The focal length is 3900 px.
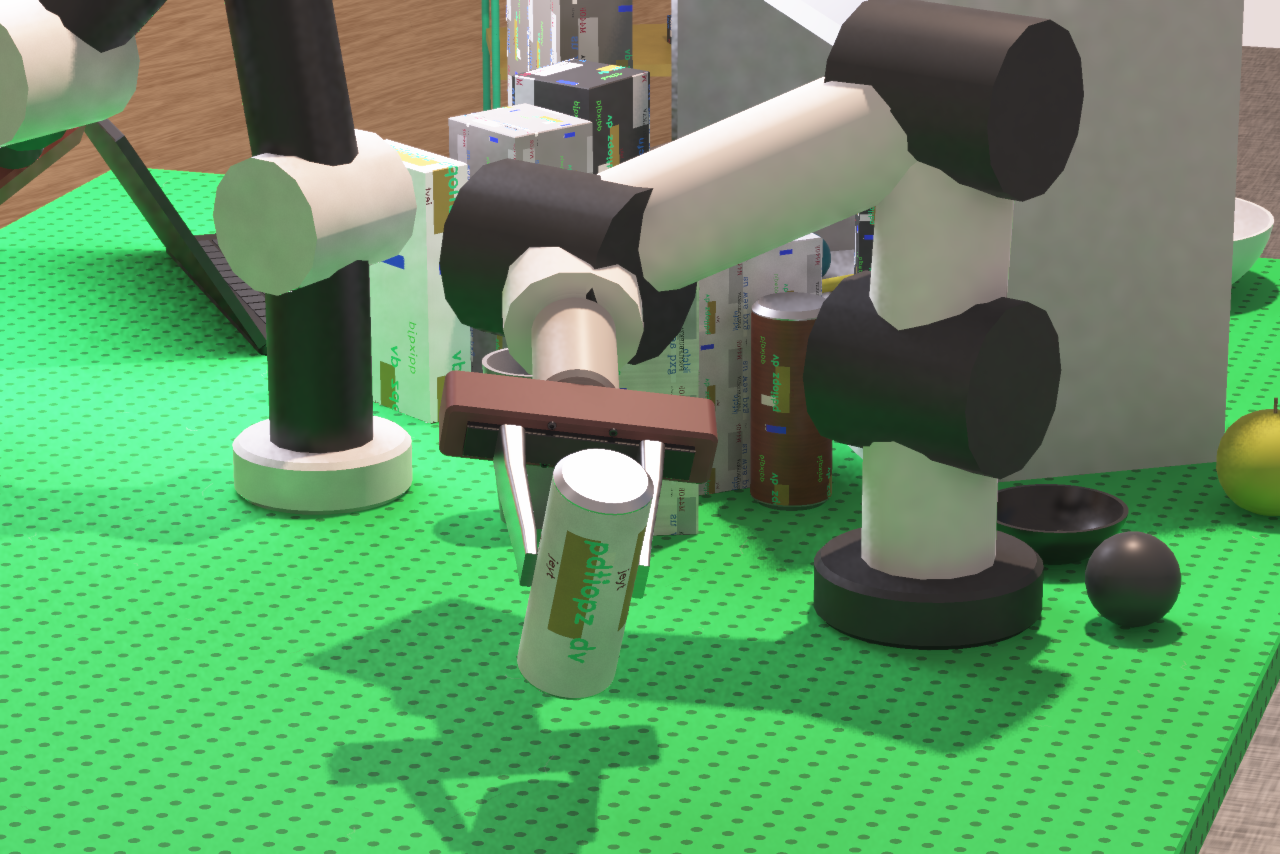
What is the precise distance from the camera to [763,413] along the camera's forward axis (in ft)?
8.199

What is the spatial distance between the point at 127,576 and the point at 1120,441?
665 mm

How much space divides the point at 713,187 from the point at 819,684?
29.1cm

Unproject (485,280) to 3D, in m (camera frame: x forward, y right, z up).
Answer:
(2.263, -0.090, 0.085)

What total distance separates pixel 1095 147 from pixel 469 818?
71.8 centimetres

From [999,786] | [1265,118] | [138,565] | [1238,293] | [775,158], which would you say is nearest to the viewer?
[999,786]

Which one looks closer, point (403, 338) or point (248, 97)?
point (248, 97)

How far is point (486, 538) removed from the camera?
97.11 inches

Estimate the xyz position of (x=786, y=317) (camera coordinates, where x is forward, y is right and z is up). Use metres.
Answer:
(2.473, 0.093, 0.069)

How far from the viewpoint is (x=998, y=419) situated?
2253 millimetres

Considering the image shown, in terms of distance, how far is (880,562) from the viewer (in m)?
2.304

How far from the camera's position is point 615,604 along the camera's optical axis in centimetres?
203.6

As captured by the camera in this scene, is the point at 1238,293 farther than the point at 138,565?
Yes

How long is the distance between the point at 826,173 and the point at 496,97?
1940 millimetres

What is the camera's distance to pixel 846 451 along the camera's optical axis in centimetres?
263.2

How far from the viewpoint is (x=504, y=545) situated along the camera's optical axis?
2.454m

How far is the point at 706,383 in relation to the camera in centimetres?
252.2
